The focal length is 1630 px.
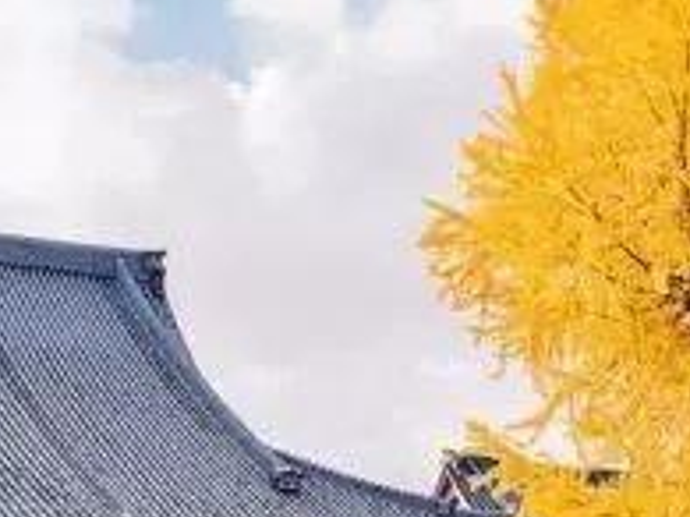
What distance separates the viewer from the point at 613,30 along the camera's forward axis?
15118mm

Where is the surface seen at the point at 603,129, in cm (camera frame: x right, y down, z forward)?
(239, -119, 1492)

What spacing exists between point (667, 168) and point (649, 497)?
2.96 meters

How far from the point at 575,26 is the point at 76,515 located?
1755 cm

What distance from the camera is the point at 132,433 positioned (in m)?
35.5

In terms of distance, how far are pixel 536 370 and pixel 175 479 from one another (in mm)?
18916

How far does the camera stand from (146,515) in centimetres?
3098

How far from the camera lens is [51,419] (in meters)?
35.2

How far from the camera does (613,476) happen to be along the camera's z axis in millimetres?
15989

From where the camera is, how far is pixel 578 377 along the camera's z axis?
585 inches

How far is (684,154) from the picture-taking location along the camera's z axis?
14.4m

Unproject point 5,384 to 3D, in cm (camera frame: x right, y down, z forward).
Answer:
(-726, 273, 3623)

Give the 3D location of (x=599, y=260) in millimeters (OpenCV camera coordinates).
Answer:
(2289, 15, 14492)

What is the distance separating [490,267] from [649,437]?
2.41 metres

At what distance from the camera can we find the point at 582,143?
14835mm

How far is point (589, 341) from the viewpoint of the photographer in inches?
585

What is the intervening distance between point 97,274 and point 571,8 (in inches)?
1111
